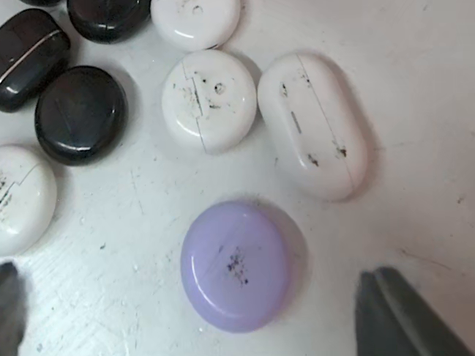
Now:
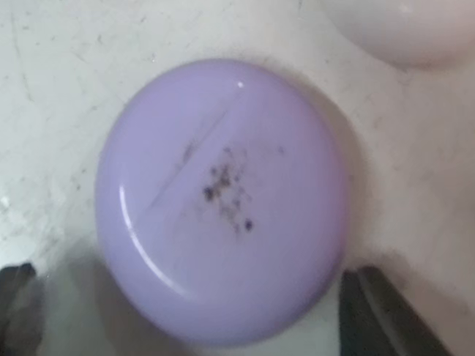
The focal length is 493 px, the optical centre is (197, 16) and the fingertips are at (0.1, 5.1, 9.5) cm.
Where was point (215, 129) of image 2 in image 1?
[232, 237]
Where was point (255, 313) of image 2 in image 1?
[248, 320]
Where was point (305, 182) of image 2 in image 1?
[270, 262]
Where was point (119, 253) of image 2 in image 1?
[192, 292]
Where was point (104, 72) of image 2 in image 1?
[179, 201]
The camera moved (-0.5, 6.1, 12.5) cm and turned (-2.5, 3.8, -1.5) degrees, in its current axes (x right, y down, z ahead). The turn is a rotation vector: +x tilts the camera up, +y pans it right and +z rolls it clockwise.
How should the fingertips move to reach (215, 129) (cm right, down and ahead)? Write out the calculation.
In image 1: (232, 237)
Lens distortion: small, but non-square pixels can throw off triangulation
Depth: about 9.2 cm
Right of the camera = (x - centre x) * depth / focal length = (215 - 197) * 9.2 / 493 = 0.3 cm
Down from the camera = (y - centre y) * depth / focal length = (129 - 16) * 9.2 / 493 = 2.1 cm
Offset = (right, down, depth) - fingertips = (0.3, 2.1, 9.2) - (0.1, 5.1, 9.5) = (0.2, -3.0, -0.3) cm
If I closed now, would that point be between the fingertips? no
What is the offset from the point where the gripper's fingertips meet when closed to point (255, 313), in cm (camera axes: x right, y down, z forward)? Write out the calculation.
In image 1: (248, 320)
Lens distortion: small
Corrected for the turn = (248, 320) rotated by (2.5, -3.8, 1.5) degrees = (207, 291)
Parallax in x = 207 - 255 = -48 px
Pixels from centre = 207 - 197 = 10 px
Depth = (focal length * move right - pixels from centre * move ahead) / parallax = (493 * (-0.5) - 10 * 12.5) / (-48) = (-246.5 - 125) / (-48) = -371.5 / (-48) = 7.7 cm
Right of the camera: about 0.9 cm
Down from the camera: about 4.4 cm
Offset = (right, down, depth) - fingertips = (0.9, 4.4, 7.7) - (0.1, 5.1, 9.5) = (0.8, -0.7, -1.8) cm
If I closed now, would that point be between the fingertips? maybe
